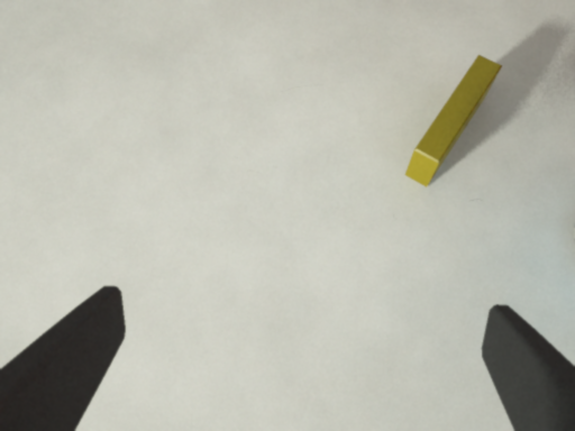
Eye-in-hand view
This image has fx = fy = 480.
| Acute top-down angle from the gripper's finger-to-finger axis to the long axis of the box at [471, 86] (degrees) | 58 |
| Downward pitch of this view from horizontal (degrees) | 69 |
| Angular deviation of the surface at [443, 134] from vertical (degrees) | 90 |
